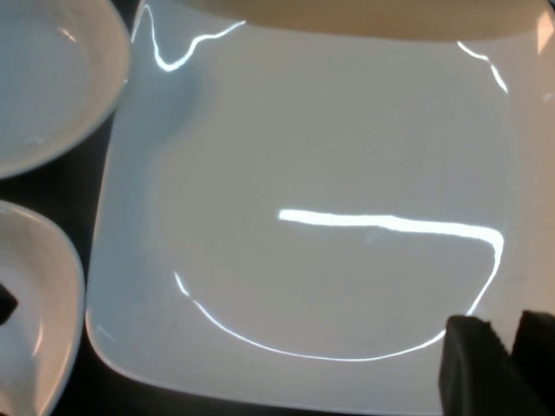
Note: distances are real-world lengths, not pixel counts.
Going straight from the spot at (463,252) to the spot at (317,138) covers 10 cm.
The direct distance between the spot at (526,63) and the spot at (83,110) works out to 25 cm.
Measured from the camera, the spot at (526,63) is 29 cm away.
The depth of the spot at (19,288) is 28 cm.
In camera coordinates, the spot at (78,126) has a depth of 29 cm.
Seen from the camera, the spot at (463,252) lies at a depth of 27 cm.
